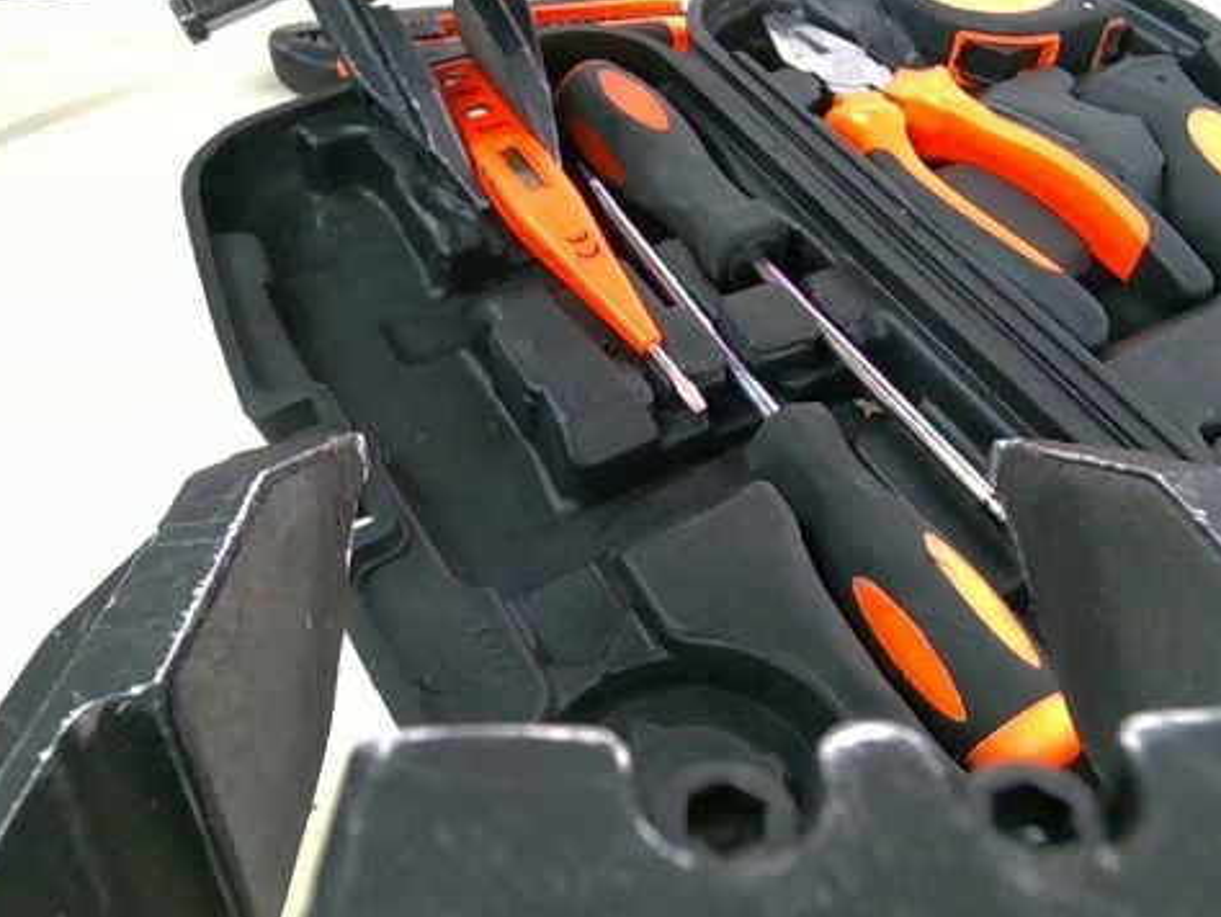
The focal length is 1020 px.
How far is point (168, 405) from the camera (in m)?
0.246
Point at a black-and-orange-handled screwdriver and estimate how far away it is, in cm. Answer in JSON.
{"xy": [537, 199], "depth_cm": 24.3}
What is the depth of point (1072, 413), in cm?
20.9
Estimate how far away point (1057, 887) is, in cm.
4.4
